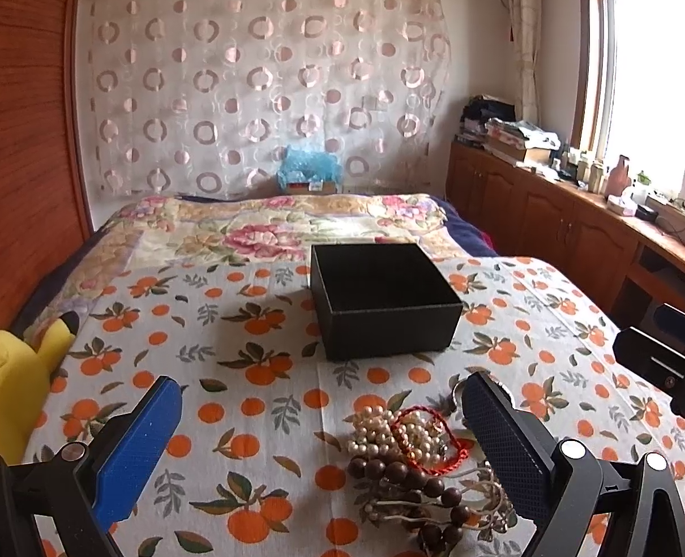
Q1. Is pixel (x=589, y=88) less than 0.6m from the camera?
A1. No

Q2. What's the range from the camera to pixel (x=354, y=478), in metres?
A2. 0.218

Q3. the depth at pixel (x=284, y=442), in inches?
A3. 9.4

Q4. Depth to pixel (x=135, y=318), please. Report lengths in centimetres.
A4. 33.6

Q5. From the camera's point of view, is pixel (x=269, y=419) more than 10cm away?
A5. Yes

